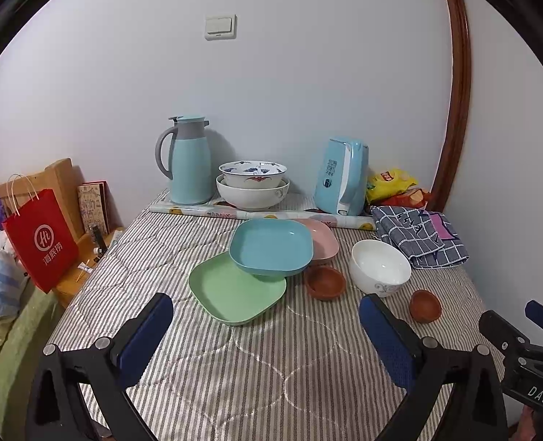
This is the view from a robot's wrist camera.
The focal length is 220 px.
- pixel column 202, row 124 distance to camera: 0.537 meters.
- pixel column 402, row 186 distance to camera: 0.578 meters.
- pixel column 122, row 80 distance to camera: 0.513 meters.
